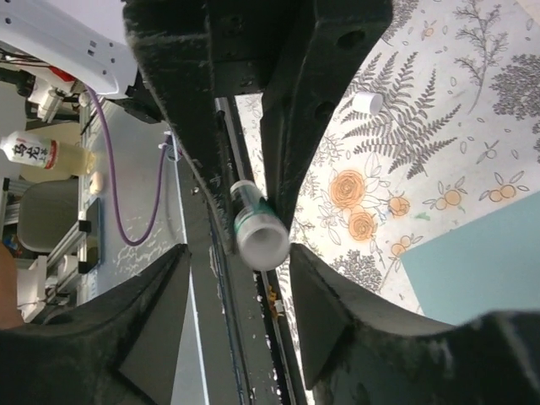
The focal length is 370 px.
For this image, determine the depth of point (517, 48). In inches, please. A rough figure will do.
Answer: 11
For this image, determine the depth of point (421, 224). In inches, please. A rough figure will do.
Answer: 12
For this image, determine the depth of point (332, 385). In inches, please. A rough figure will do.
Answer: 3
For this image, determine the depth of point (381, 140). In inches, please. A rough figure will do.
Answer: 14
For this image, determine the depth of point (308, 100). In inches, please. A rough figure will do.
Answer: 5
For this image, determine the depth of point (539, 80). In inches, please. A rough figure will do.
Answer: 11
